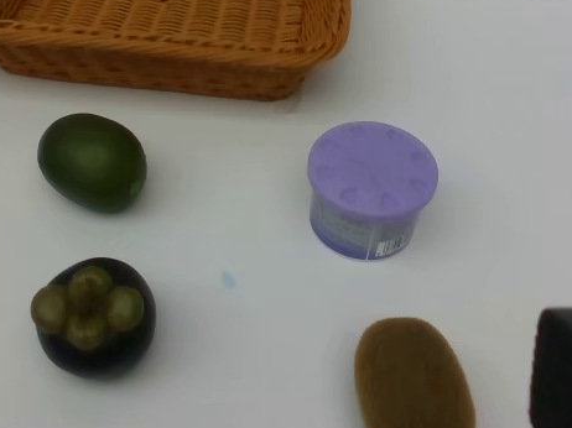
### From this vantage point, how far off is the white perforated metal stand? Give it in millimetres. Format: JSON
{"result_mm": null}

### Find a mangosteen. Give the pixel, then the depth in millimetres. Format: JSON
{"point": [91, 317], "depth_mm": 376}

